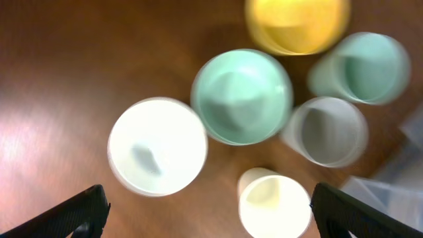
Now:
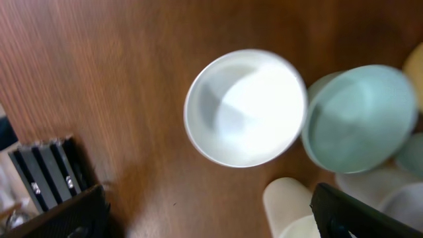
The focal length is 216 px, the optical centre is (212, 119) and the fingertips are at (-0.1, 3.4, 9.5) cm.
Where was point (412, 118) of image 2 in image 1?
[275, 64]
